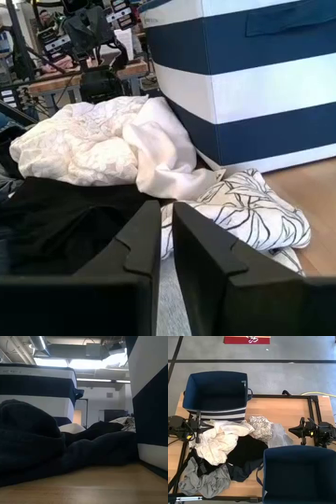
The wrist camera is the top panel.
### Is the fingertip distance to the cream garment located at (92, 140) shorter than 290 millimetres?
no

